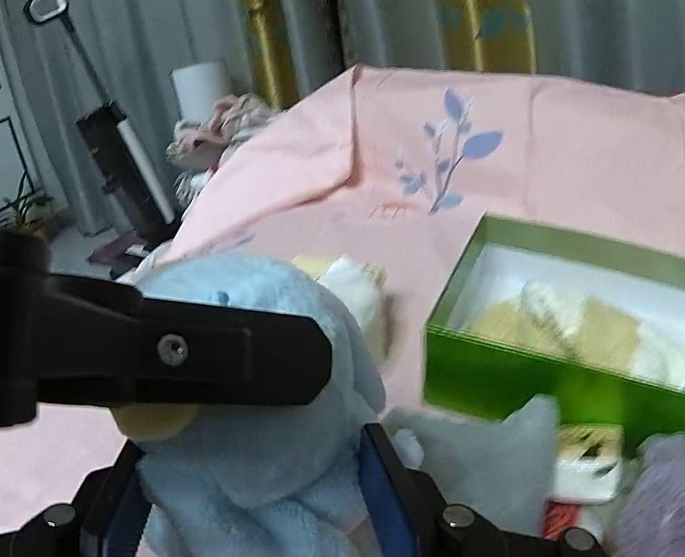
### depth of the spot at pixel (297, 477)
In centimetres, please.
9.4 cm.

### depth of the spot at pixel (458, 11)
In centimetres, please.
84.2 cm.

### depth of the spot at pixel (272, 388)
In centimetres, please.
7.6 cm.

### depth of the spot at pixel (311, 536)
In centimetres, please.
9.5 cm.

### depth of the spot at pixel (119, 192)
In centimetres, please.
123.6 cm.

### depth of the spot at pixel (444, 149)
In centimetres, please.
60.0 cm.

